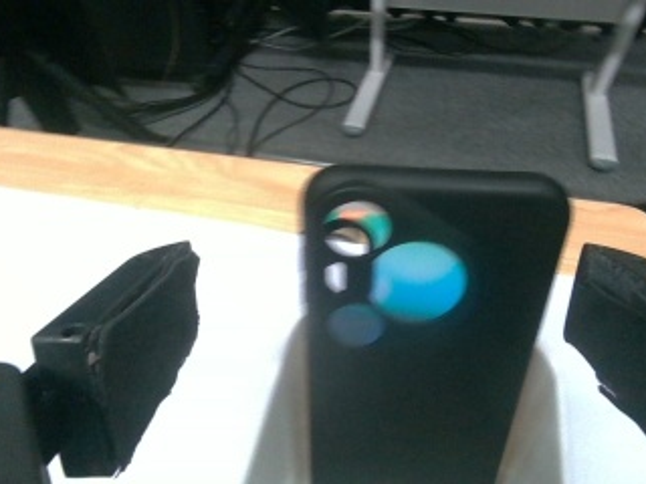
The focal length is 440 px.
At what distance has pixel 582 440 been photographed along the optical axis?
219mm

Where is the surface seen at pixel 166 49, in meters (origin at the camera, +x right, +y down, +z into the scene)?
(-0.488, -0.603, 1.377)

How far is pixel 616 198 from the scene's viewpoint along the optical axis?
46.25 inches

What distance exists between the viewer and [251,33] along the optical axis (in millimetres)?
1781

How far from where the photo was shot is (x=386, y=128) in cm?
141.1

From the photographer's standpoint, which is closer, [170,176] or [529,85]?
[170,176]

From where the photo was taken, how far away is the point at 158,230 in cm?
32.9

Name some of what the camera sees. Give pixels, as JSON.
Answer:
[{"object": "black phone", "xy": [435, 341]}]

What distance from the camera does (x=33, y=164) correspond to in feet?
1.367

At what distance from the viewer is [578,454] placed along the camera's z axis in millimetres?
216

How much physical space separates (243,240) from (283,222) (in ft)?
0.142

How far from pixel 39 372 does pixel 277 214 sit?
0.970 ft

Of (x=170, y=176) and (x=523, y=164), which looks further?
(x=523, y=164)

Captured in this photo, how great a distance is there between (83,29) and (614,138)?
159.3 centimetres

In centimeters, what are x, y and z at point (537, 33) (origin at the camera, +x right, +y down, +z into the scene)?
(86.9, -84.4, 173.4)

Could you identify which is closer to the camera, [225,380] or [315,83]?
[225,380]

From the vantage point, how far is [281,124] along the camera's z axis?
1.459 metres
